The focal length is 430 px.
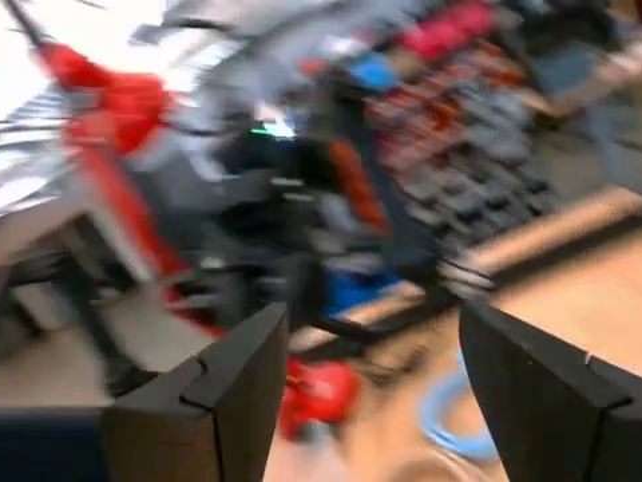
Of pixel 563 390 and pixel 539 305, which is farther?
pixel 539 305

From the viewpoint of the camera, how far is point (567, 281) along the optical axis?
0.64 metres

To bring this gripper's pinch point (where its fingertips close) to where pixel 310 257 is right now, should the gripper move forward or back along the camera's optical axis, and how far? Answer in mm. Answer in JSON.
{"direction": "forward", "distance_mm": 223}

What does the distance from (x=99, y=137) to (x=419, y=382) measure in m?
0.54

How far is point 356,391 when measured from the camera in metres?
0.65

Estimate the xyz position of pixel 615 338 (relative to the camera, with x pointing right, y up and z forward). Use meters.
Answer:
(0.349, -0.115, 0.498)

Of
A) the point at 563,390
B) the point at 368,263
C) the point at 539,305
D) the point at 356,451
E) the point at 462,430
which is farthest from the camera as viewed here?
the point at 539,305

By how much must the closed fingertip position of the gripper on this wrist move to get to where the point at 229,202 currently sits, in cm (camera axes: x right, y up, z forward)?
(-8.4, 4.9, 22.8)

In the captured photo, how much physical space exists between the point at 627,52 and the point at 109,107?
95.86 inches

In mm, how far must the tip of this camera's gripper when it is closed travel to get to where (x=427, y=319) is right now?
651

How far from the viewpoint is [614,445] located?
0.06 metres

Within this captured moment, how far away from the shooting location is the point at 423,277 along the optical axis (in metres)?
0.72

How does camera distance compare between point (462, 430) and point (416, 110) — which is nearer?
point (462, 430)

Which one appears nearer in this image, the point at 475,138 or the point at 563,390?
the point at 563,390

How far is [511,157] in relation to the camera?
2138 mm

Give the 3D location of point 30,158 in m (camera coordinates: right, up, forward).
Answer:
(-2.693, 0.762, 4.033)

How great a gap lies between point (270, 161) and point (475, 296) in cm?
46.7

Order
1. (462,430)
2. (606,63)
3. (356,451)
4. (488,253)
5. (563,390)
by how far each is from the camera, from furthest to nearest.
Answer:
(606,63) > (488,253) > (356,451) > (462,430) > (563,390)

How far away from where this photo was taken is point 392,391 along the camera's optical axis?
24.60 inches

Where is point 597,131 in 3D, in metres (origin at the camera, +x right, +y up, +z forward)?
(1.517, 0.599, 2.323)

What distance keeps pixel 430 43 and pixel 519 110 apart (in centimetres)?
54.2

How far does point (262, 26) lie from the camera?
419.4cm

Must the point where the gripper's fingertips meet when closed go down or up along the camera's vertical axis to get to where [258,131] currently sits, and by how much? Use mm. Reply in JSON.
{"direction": "up", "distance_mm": 115}

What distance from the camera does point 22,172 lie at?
4043 mm

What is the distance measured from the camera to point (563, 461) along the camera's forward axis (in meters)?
0.07

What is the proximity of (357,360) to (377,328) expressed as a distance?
0.214 ft

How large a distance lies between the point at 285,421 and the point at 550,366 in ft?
2.09
